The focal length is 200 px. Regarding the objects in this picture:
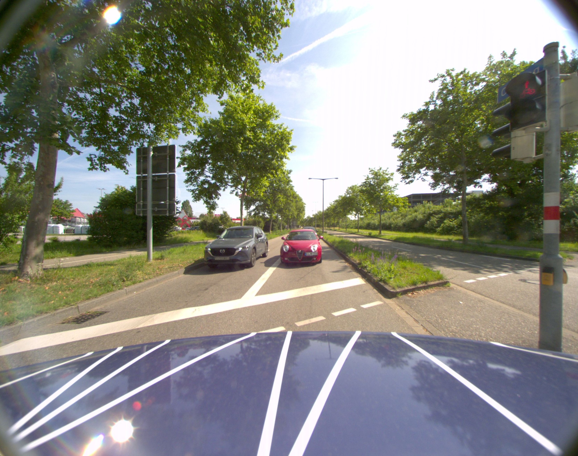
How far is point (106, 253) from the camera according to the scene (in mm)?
12658

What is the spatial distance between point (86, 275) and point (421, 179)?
23823mm

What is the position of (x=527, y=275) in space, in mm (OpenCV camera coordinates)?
(8374, 1612, 7161)

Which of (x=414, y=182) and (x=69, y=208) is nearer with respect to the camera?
(x=414, y=182)

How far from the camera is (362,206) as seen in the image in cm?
4275

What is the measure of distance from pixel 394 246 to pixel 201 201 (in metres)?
18.7

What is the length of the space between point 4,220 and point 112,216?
18.4 ft

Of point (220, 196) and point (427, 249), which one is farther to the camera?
point (220, 196)

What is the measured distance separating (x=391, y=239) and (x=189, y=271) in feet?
76.6

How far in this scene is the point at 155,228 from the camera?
17.1 m

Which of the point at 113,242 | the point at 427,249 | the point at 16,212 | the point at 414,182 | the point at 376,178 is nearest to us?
the point at 16,212

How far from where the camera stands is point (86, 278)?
6139 mm

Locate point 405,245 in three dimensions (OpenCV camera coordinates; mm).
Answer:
(11120, 1438, 19531)

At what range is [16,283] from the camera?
4413 mm

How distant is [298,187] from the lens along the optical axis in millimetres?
34960

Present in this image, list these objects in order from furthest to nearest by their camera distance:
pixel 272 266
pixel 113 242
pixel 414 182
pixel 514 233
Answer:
1. pixel 514 233
2. pixel 414 182
3. pixel 113 242
4. pixel 272 266

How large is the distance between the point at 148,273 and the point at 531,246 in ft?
82.7

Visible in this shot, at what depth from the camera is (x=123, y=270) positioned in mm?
6298

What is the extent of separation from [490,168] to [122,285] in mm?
20386

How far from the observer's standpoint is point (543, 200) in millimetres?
20300

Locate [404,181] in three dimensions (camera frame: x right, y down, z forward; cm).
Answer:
(1040, -446, 1842)

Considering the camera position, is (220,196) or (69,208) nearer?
(220,196)

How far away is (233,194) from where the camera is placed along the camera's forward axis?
21751mm
